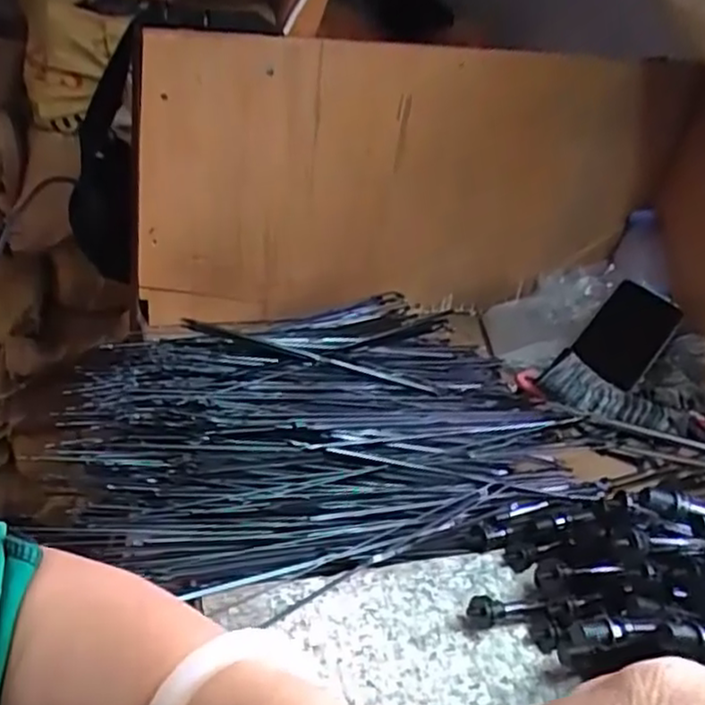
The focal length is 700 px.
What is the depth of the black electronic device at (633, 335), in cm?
72.0
